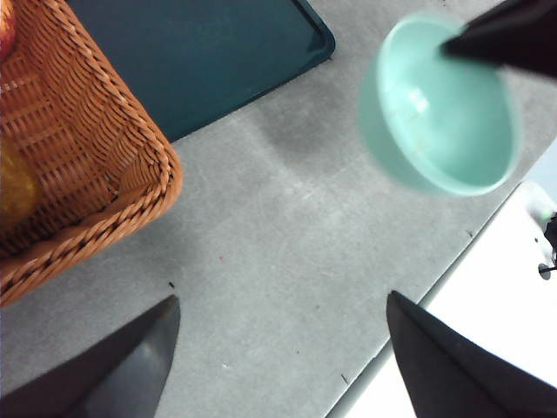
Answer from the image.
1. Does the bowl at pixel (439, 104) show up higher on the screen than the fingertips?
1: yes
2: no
1
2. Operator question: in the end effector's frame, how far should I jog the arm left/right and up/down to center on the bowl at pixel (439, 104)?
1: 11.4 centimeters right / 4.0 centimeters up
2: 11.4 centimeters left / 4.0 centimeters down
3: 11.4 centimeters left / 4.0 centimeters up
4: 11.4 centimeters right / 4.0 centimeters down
1
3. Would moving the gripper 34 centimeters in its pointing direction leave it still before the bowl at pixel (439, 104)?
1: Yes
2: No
2
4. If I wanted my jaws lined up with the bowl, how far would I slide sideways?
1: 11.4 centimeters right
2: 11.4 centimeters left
1
